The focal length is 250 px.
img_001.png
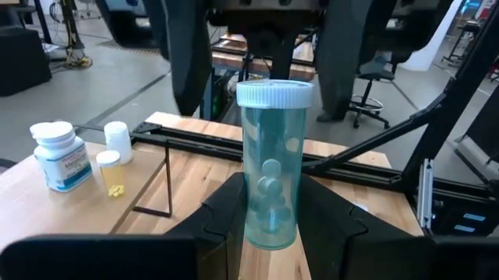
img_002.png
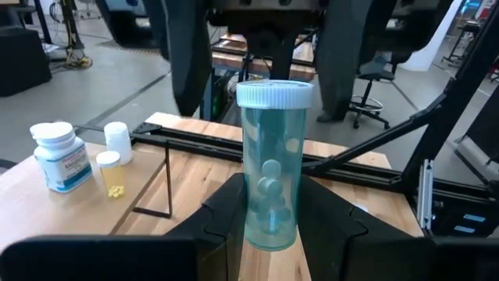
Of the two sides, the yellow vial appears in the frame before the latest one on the left.
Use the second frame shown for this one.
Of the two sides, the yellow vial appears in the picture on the left.
